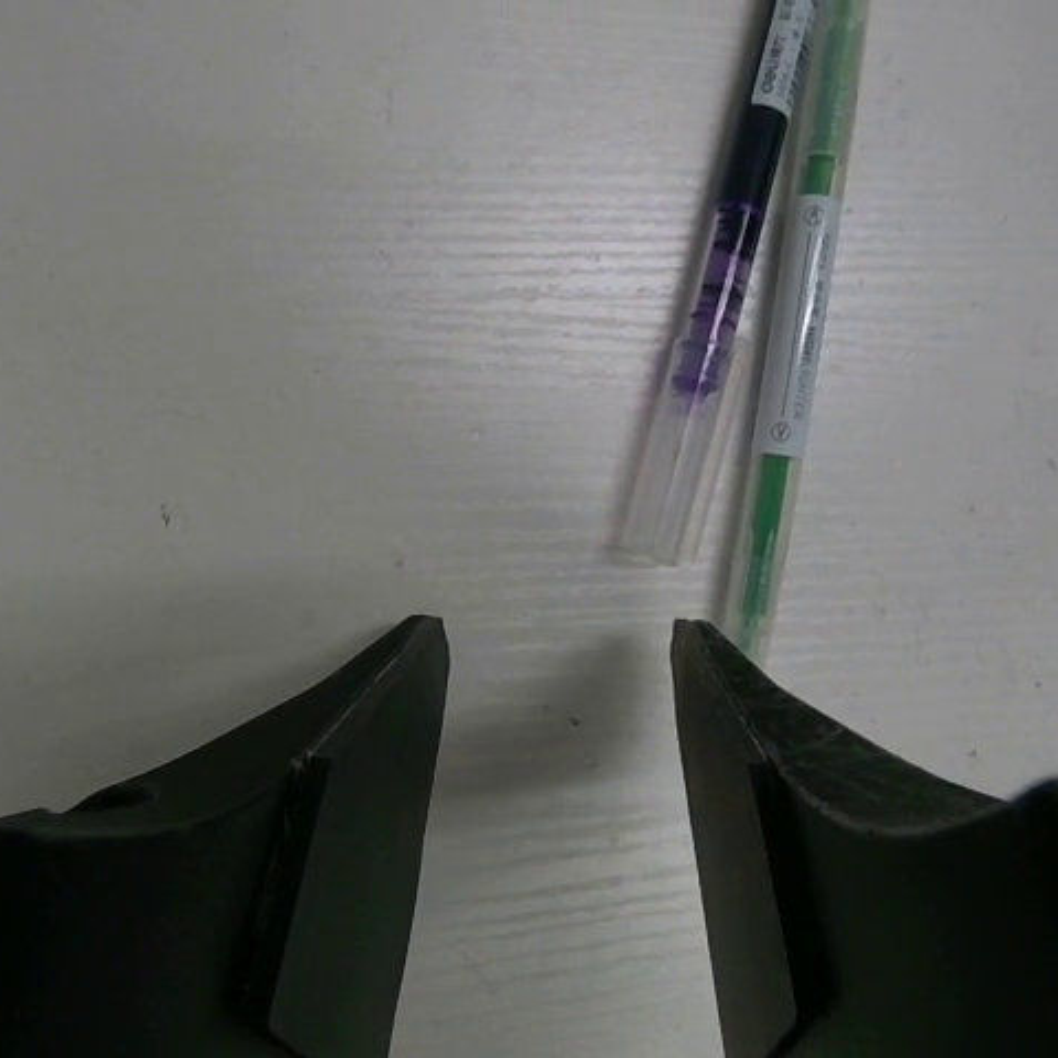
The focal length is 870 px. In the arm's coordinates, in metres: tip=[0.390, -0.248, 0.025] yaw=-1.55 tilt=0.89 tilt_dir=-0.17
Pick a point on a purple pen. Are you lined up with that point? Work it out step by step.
Purple pen: at (675, 483)
Spot straight below the gripper: (546, 628)
Gap right in the picture ≈ 0.025 m
Gap up in the picture ≈ 0.026 m
Picture right, in the arm's axes = (cos(yaw), sin(yaw)) = (cos(-1.55), sin(-1.55)) = (0.021, -1.000)
Picture up, in the arm's axes = (-sin(yaw), cos(yaw)) = (1.000, 0.021)
Move = gap right × picture right + gap up × picture up = 0.025 × (0.021, -1.000) + 0.026 × (1.000, 0.021) = (0.027, -0.024) m
Goal = tip + move = (0.390, -0.248) + (0.027, -0.024) = (0.417, -0.272) m
Distance to move = √(0.027² + (-0.024)²) = 0.036 m
Lined up (within 0.02 m)? 0.036 ≥ 0.02, so no
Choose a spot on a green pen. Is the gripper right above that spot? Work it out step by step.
Green pen: at (812, 232)
Spot straight below the gripper: (546, 628)
Gap right in the picture ≈ 0.050 m
Gap up in the picture ≈ 0.073 m
Picture right, in the arm's axes = (cos(yaw), sin(yaw)) = (cos(-1.55), sin(-1.55)) = (0.021, -1.000)
Picture up, in the arm's axes = (-sin(yaw), cos(yaw)) = (1.000, 0.021)
Move = gap right × picture right + gap up × picture up = 0.050 × (0.021, -1.000) + 0.073 × (1.000, 0.021) = (0.074, -0.048) m
Goal = tip + move = (0.390, -0.248) + (0.074, -0.048) = (0.464, -0.296) m
Distance to move = √(0.074² + (-0.048)²) = 0.088 m
Lined up (within 0.02 m)? 0.088 ≥ 0.02, so no
